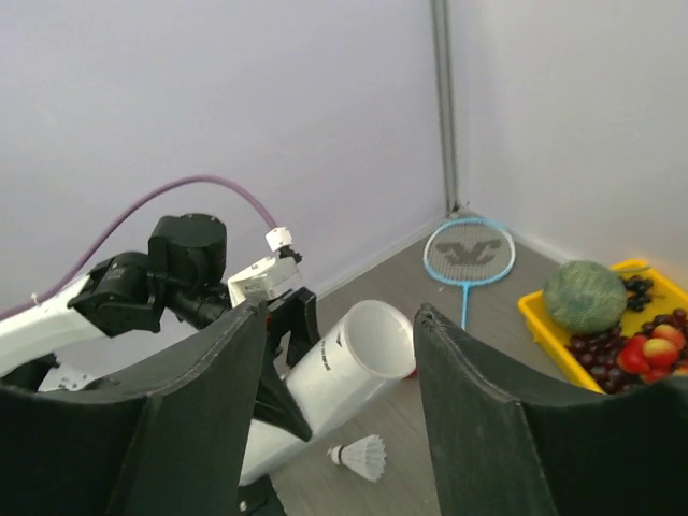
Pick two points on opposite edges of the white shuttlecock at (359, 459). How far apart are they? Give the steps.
Physical size ≈ 5.7 cm
Opposite edges: (354, 443), (365, 478)
Size in the image = √((365 − 354)² + (478 − 443)²) = 37 px
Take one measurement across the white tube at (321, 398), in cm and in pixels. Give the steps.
Physical size ≈ 6.4 cm
Opposite edges: (297, 366), (341, 424)
Size in the image = √((341 − 297)² + (424 − 366)²) = 73 px
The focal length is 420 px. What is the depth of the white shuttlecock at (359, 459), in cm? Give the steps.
Distance from the camera = focal length × physical size ÷ size in the image = 420 × 5.7 ÷ 37 = 64.7 cm
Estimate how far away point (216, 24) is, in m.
0.674
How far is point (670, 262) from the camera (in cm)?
71.3
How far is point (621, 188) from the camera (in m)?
0.726
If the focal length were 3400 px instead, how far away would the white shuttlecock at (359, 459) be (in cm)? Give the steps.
Distance from the camera = focal length × physical size ÷ size in the image = 3400 × 5.7 ÷ 37 = 523.8 cm
